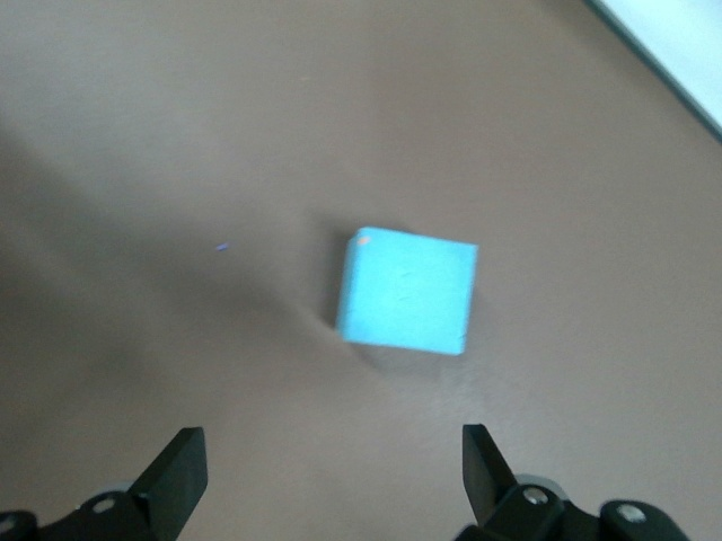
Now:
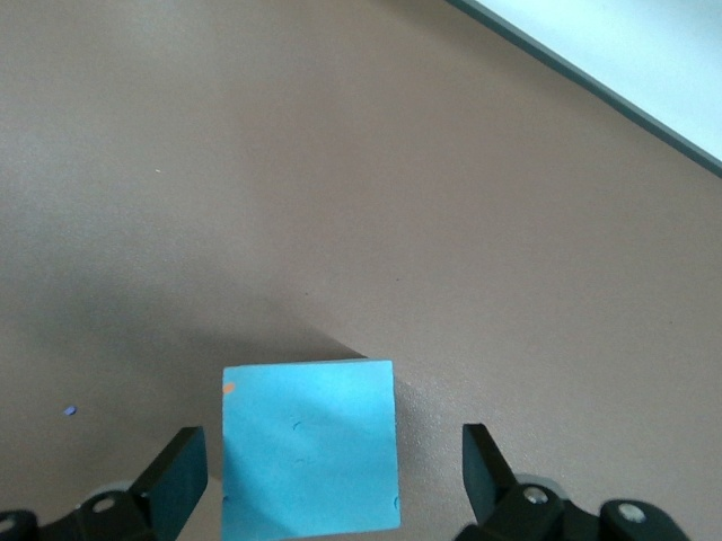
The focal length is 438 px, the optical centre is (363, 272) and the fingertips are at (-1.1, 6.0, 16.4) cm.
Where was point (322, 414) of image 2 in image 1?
[422, 272]
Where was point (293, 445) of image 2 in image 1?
[400, 287]
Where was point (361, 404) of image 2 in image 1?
[449, 270]
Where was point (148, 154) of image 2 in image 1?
[298, 63]
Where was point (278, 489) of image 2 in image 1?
[386, 313]
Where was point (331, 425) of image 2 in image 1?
[426, 280]
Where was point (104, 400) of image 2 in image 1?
[246, 245]
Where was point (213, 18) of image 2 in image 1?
out of view
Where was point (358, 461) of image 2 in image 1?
[440, 307]
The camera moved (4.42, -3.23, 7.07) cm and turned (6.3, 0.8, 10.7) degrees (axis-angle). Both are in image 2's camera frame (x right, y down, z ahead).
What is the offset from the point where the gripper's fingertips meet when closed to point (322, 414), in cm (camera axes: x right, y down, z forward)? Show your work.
In image 1: (422, 272)
Lens distortion: small
With the camera's turn undone = (422, 272) rotated by (-6.3, -0.8, -10.7) degrees = (420, 310)
Disparity in y = 310 − 414 = -104 px
Pixels from centre = 310 − 272 = 38 px
Depth = (focal length × move down − pixels from centre × move ahead) ÷ disparity = (438 × (-3.23) − 38 × 7.07) ÷ (-104) = (-1414.74 − 268.66) ÷ (-104) = -1683.4 ÷ (-104) = 16.2 cm
Right of the camera = (x − centre x) × depth ÷ focal length = (322 − 363) × 16.2 ÷ 438 = -1.5 cm
Down from the camera = (y − centre y) × depth ÷ focal length = (414 − 272) × 16.2 ÷ 438 = 5.3 cm
From the fingertips = (right, down, depth) − fingertips = (-1.5, 5.3, 16.2) − (-1.1, 6.0, 16.4) = (-0.4, -0.7, -0.2) cm
If I closed now, would that point be between the fingertips? yes
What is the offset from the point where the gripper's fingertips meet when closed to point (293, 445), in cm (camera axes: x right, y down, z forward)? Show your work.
In image 1: (400, 287)
Lens distortion: small
With the camera's turn undone = (400, 287) rotated by (-6.3, -0.8, -10.7) degrees = (401, 329)
Disparity in y = 329 − 445 = -116 px
Pixels from centre = 329 − 272 = 57 px
Depth = (focal length × move down − pixels from centre × move ahead) ÷ disparity = (438 × (-3.23) − 57 × 7.07) ÷ (-116) = (-1414.74 − 402.99) ÷ (-116) = -1817.73 ÷ (-116) = 15.7 cm
Right of the camera = (x − centre x) × depth ÷ focal length = (293 − 363) × 15.7 ÷ 438 = -2.5 cm
Down from the camera = (y − centre y) × depth ÷ focal length = (445 − 272) × 15.7 ÷ 438 = 6.2 cm
From the fingertips = (right, down, depth) − fingertips = (-2.5, 6.2, 15.7) − (-1.1, 6.0, 16.4) = (-1.4, 0.2, -0.7) cm
If I closed now, would that point be between the fingertips? yes
